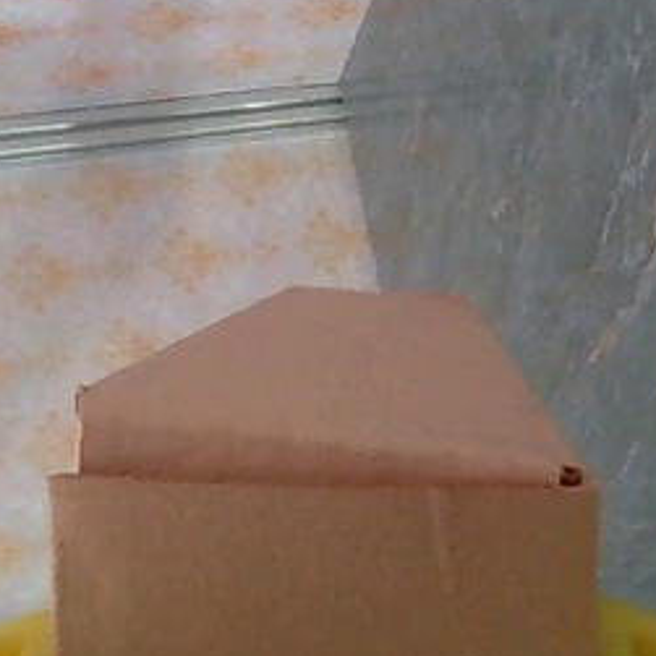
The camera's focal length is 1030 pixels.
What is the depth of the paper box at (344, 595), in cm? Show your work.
Real size ≈ 3.8 cm
Edge pixels: (56, 595), (594, 595)
Size in pixels = 594 - 56 = 538 px
Depth = focal length × real size / size in pixels = 1030 × 3.8 / 538 = 7.3 cm
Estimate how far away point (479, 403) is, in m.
0.087
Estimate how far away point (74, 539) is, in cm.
7.3
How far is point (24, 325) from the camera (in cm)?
83.4
